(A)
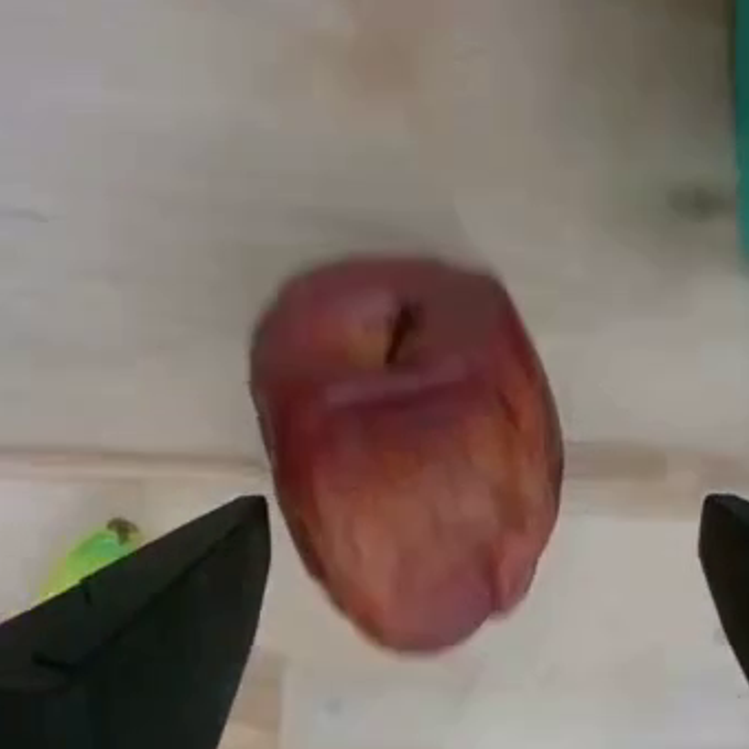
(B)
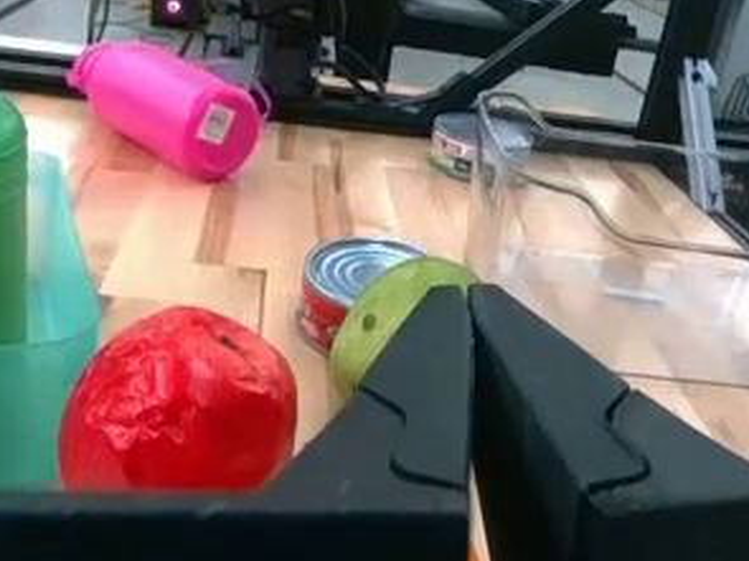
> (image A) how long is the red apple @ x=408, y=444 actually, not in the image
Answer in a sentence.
I'd say 8.2 centimeters.
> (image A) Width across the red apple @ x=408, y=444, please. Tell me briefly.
Around 5.2 centimeters across.
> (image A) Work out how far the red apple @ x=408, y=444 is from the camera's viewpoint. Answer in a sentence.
The camera is 11.7 centimeters from the red apple @ x=408, y=444.
